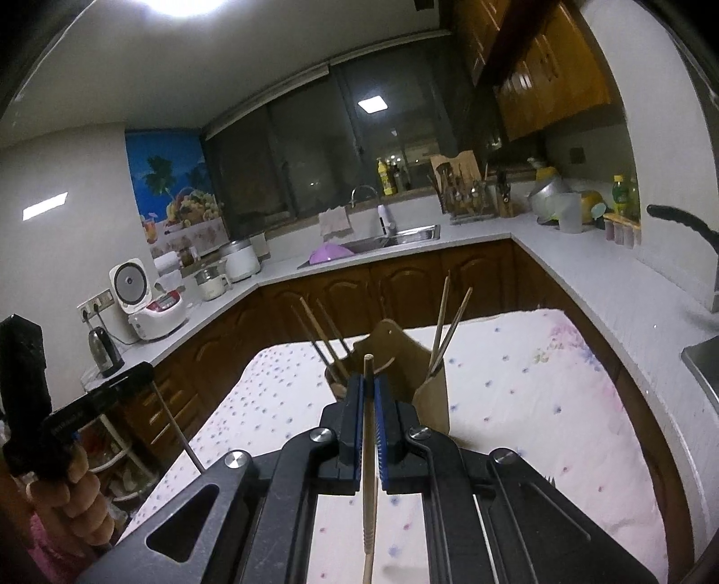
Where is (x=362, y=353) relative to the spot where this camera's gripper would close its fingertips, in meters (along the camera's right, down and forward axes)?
(-0.005, 0.029, 0.264)

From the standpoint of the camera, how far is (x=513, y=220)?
130.2 cm

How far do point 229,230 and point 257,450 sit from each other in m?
2.342

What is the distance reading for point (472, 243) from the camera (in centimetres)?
118.8

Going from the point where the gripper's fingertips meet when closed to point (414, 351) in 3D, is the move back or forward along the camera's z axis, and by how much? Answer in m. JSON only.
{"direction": "forward", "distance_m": 0.203}

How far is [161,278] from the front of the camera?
1.424 m

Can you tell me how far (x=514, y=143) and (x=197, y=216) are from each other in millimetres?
2477

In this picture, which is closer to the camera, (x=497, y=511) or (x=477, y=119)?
(x=497, y=511)

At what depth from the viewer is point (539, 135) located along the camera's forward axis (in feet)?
4.423

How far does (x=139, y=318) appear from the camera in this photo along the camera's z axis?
101.8cm

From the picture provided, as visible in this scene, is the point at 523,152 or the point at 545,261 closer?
the point at 545,261

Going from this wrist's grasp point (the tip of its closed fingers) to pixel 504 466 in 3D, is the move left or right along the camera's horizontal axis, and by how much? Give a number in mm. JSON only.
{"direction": "right", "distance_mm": 38}

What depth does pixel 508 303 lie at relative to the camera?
4.140 feet

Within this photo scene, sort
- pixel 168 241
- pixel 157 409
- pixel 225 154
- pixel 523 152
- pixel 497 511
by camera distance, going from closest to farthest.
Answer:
pixel 497 511
pixel 157 409
pixel 523 152
pixel 168 241
pixel 225 154

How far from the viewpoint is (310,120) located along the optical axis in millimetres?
1755

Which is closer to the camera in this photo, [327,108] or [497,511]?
[497,511]

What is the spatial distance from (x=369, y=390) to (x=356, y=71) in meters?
2.266

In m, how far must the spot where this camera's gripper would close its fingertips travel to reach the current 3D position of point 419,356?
0.212

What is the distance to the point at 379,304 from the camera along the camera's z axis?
1453 mm

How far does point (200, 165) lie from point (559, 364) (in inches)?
107.60

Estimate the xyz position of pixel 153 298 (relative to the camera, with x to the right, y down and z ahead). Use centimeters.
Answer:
(-128.6, -5.9, 131.7)

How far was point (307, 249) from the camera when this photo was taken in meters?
2.023

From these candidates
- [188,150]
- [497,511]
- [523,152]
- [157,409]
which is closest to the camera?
[497,511]

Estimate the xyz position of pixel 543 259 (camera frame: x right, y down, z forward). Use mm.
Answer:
(542, -147, 705)

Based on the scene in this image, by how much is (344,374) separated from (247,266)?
165.6 cm

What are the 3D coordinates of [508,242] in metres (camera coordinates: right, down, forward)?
(0.663, -0.303, 1.135)

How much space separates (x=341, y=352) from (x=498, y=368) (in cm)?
36.1
